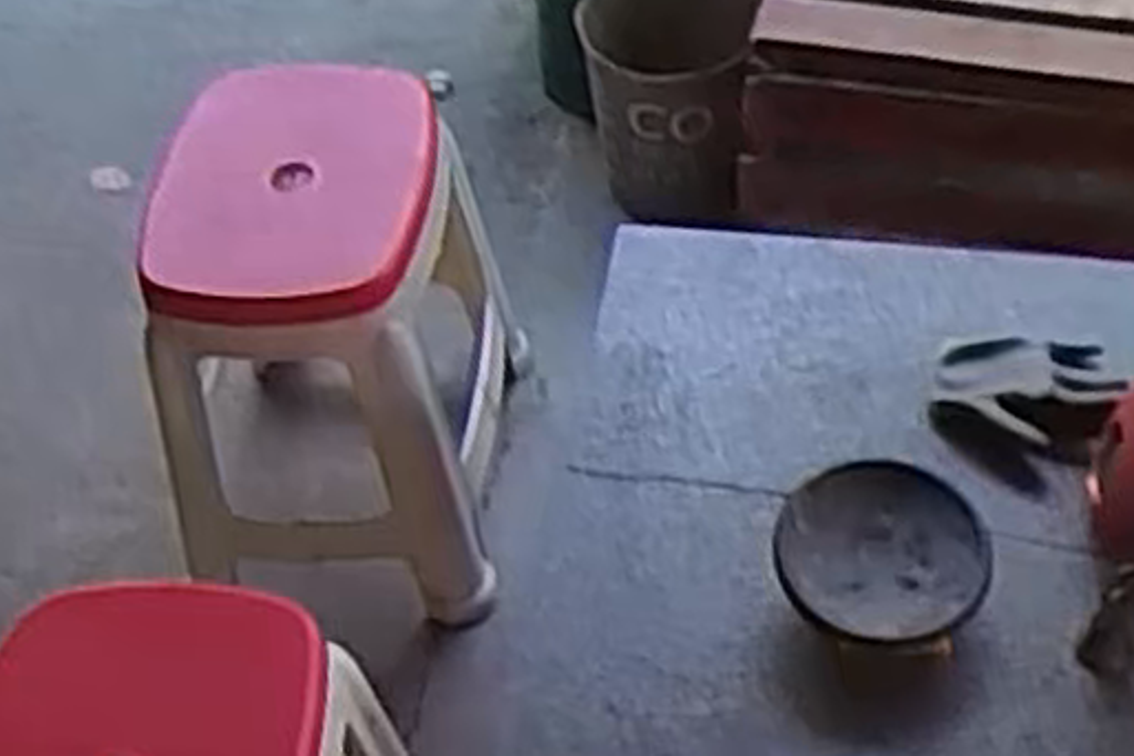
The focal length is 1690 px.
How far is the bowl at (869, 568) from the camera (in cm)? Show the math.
Endpoints: (771, 556), (994, 556)
Physical size: about 16.7 cm
Size in the image = 994 - 771 = 223 px
Depth = focal length * physical size / size in the image = 1690 * 16.7 / 223 = 126.6 cm
